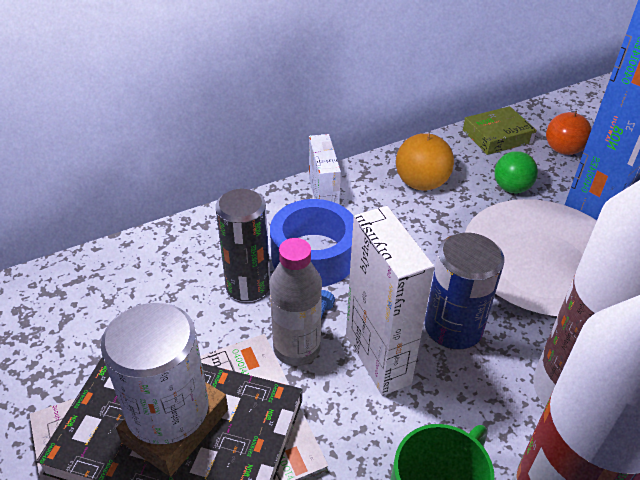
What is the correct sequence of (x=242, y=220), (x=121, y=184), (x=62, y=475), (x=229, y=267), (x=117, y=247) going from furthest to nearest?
(x=121, y=184) → (x=117, y=247) → (x=229, y=267) → (x=242, y=220) → (x=62, y=475)

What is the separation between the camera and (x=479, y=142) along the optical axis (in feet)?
3.262

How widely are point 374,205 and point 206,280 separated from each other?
25.3cm

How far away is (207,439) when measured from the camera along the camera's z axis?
0.612 meters

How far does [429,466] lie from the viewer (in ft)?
1.921

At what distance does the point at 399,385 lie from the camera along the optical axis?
687 millimetres

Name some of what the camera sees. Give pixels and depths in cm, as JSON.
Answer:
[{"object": "bottle", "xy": [296, 304], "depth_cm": 64.1}]

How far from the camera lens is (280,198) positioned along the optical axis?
0.909m

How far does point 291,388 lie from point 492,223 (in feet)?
1.195

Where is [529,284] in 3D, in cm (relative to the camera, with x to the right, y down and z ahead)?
(25.1, 5.3, 79.6)

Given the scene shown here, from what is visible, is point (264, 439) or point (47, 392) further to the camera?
point (47, 392)

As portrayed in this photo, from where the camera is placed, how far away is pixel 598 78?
114.7cm

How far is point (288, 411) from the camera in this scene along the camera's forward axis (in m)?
0.635

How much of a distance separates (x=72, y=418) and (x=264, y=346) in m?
0.203

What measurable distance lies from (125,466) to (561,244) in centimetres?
57.8

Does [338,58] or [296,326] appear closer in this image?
[296,326]

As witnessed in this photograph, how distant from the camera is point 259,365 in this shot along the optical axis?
2.299 feet

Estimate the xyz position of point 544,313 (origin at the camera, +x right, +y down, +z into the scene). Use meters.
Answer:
(0.250, 0.082, 0.740)
